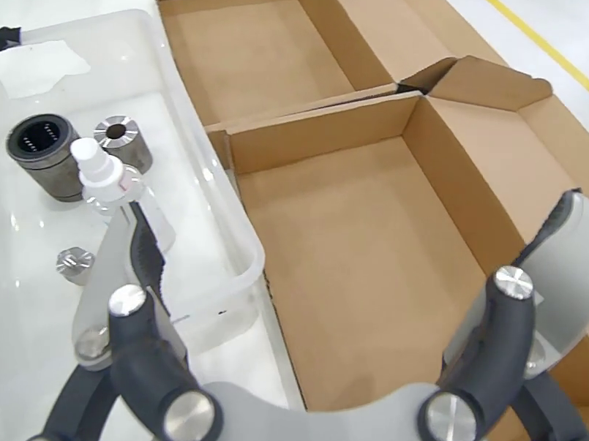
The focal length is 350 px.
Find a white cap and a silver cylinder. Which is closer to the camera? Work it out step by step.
White cap: at (99, 170), depth ≈ 21.9 cm
Silver cylinder: at (118, 136), depth ≈ 33.6 cm
Comparison: 21.9 < 33.6
Closer to the camera: white cap
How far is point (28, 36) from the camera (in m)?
0.307
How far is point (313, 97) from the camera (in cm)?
44.4
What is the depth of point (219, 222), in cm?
34.0
